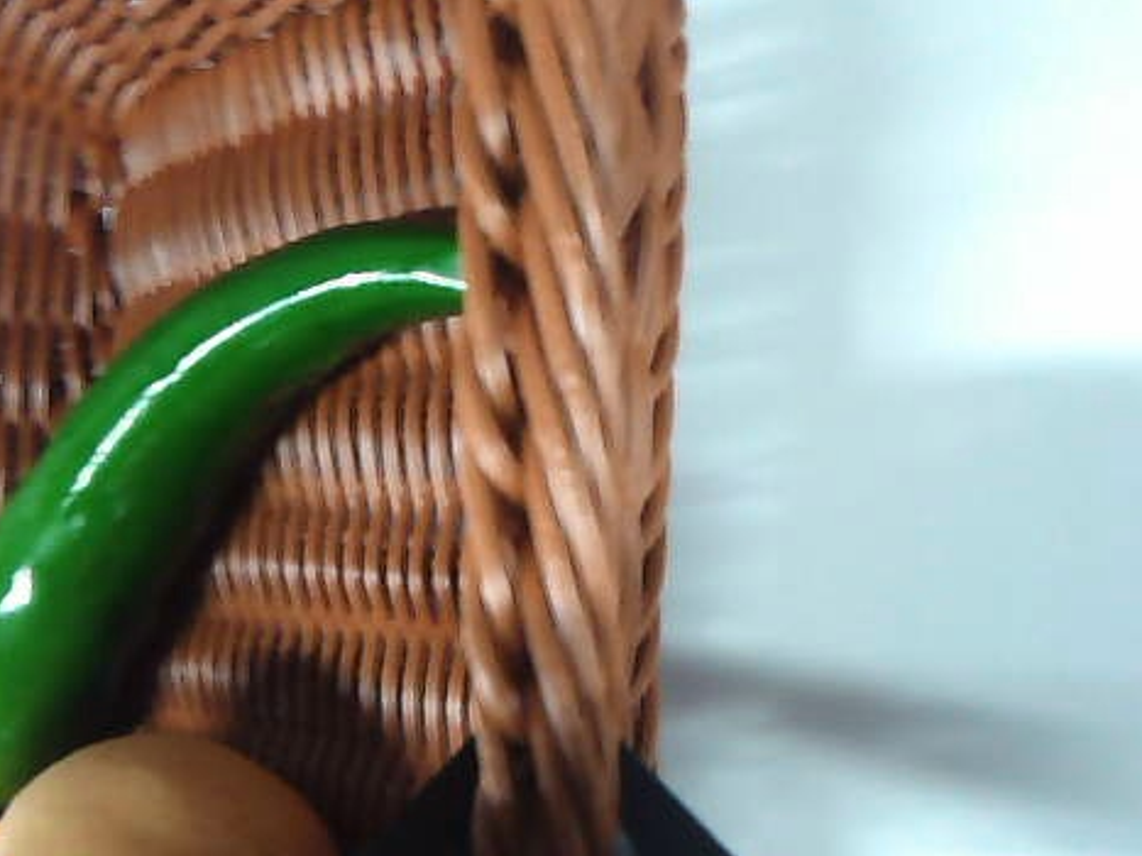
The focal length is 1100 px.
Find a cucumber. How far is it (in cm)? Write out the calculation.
Pixel: (147, 536)
Opposite edges: (53, 438), (209, 560)
Apparent size = √((209 − 53)² + (560 − 438)²) = 198 px
True size ≈ 3.4 cm
Distance from the camera = focal length × true size / apparent size = 1100 × 3.4 / 198 = 18.9 cm
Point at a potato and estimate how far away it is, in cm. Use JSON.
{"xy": [147, 852], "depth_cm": 14.0}
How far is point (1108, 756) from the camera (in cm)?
16.0
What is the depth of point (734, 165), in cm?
19.6
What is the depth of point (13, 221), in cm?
21.4
